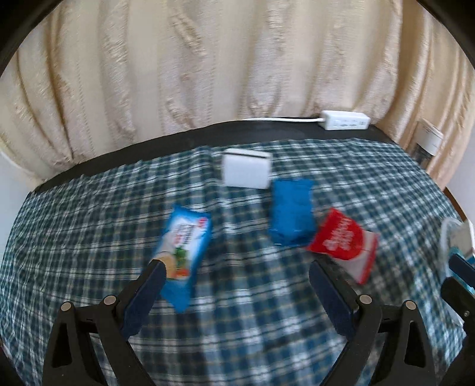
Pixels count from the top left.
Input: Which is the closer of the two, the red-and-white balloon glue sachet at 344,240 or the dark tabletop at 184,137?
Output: The red-and-white balloon glue sachet.
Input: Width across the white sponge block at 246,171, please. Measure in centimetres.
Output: 6 cm.
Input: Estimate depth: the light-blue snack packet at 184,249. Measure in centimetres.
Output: 17 cm.
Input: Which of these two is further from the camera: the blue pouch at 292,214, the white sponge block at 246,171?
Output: The white sponge block.
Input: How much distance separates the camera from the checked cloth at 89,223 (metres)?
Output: 0.21 m.
